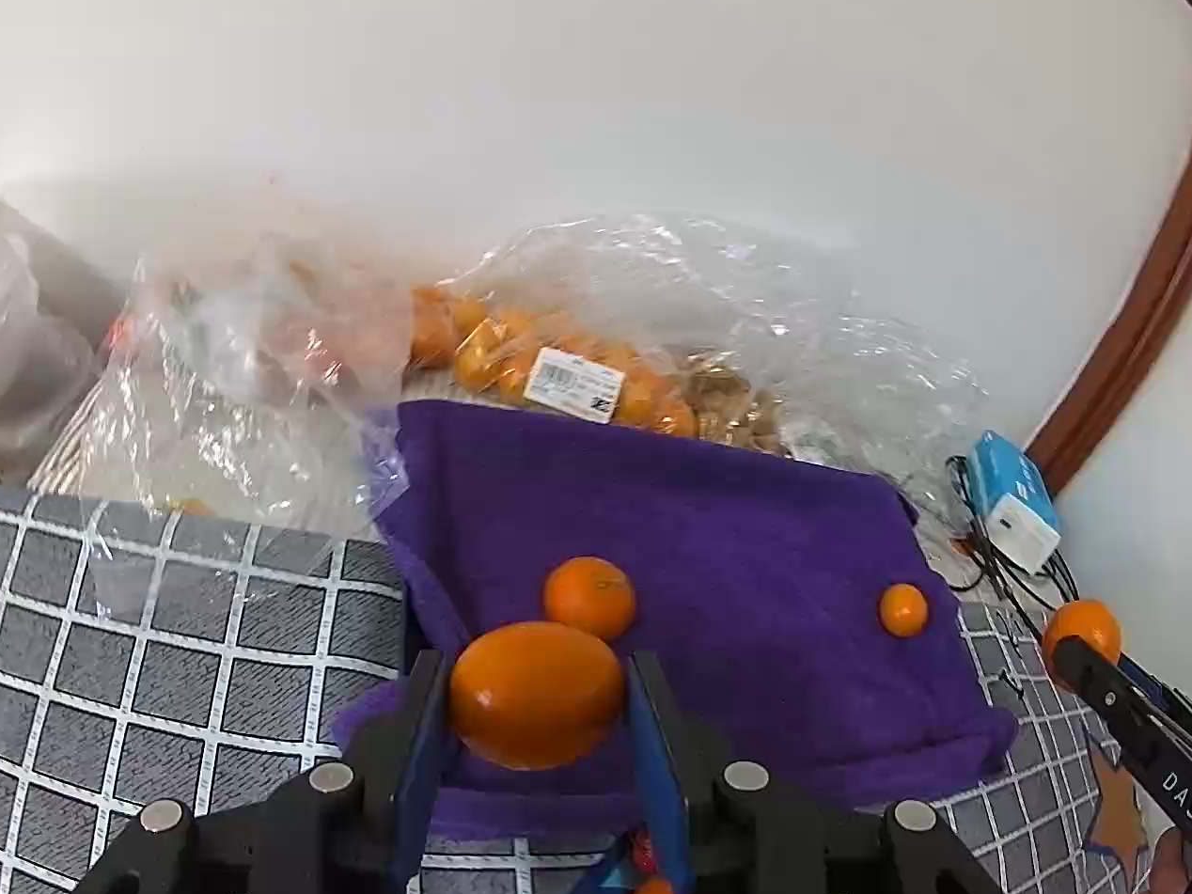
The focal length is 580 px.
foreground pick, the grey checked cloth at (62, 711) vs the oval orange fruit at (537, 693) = oval orange fruit
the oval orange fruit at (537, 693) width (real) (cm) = 3.4
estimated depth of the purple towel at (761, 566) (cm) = 32.6
